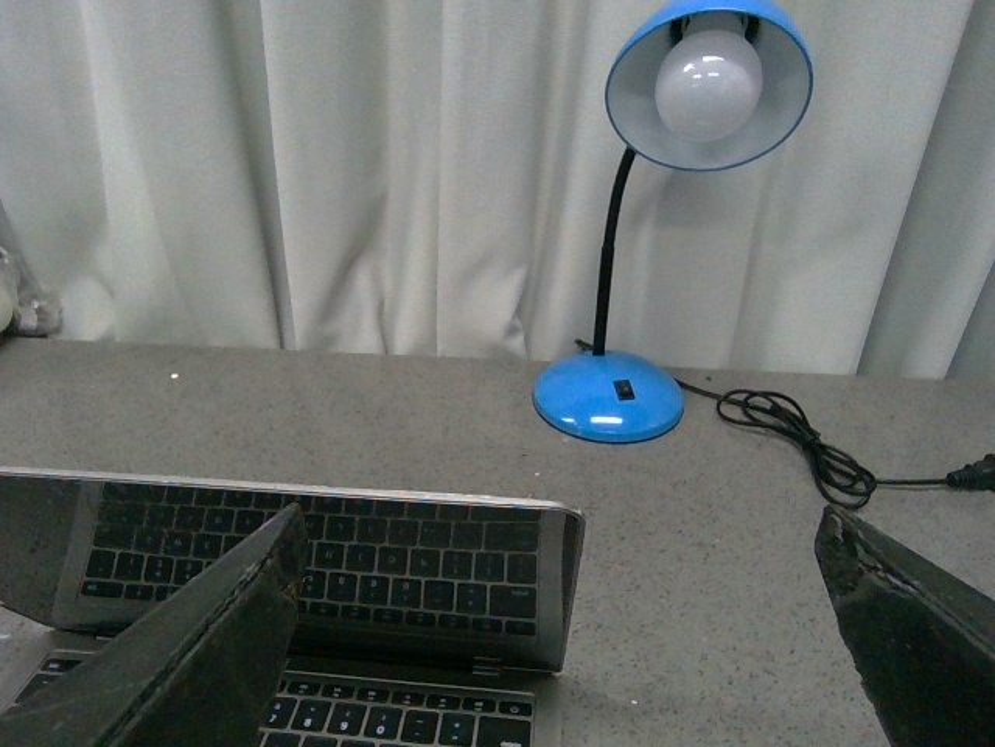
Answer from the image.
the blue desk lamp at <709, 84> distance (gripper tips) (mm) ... 333
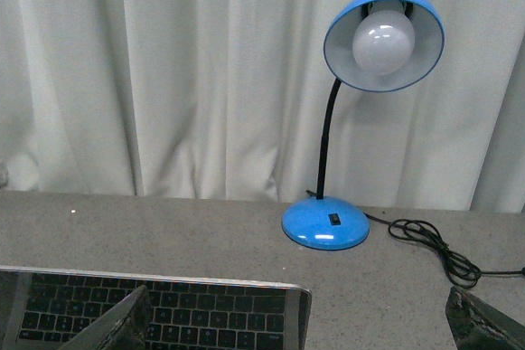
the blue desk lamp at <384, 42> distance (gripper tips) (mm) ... 333
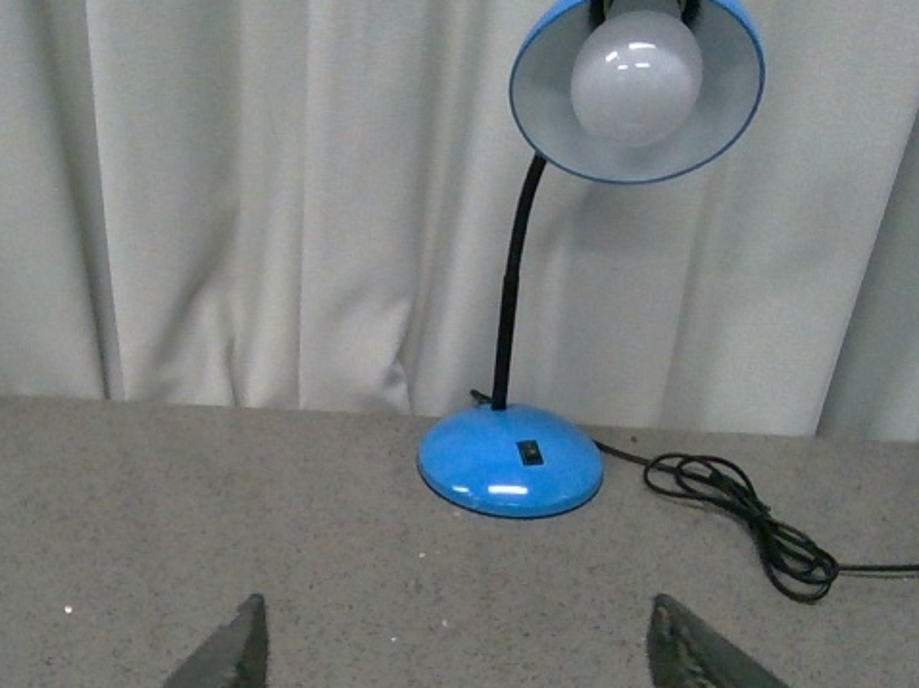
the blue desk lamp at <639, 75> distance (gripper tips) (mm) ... 332
